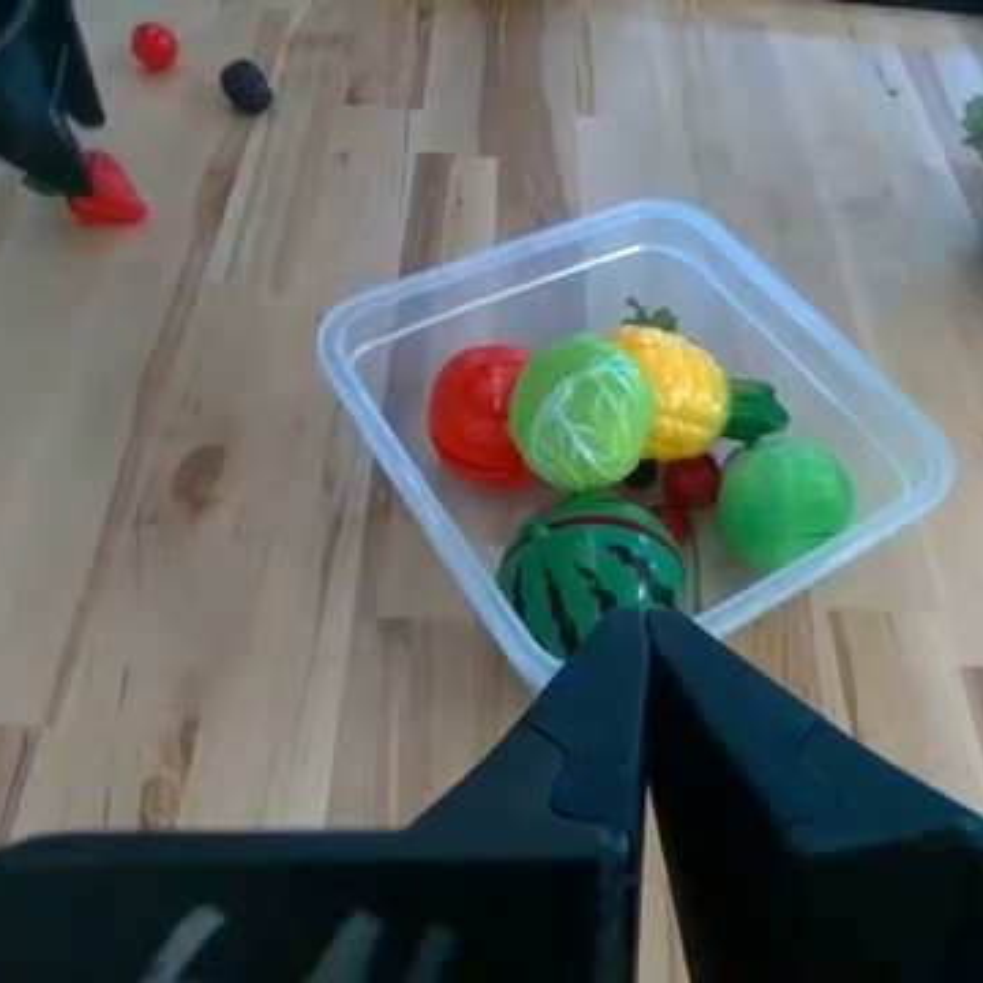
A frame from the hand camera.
Prompt: If you slide a sheet of paper up over the printed photo from its bottom edge, which of the striped melon ball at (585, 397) or the red fruit at (110, 214) gets hidden first?
Response: The striped melon ball

Prompt: Moving straight from the camera at a steady speed, which of the red fruit at (110, 214) or the striped melon ball would be reached sooner?
Response: The striped melon ball

Prompt: In a horizontally flipped copy of this photo, which side would the striped melon ball be on compared with the red fruit at (110, 214), right or left?
Response: Left

Prompt: With the camera turning rightward, would whatever is at the centre of the current view leave the shot later or earlier than the red fruit at (110, 214)?
Response: Later

Prompt: Flicking between left and right images of a stereo camera here, which would appear to jump more: the striped melon ball or the red fruit at (110, 214)?
Response: The striped melon ball

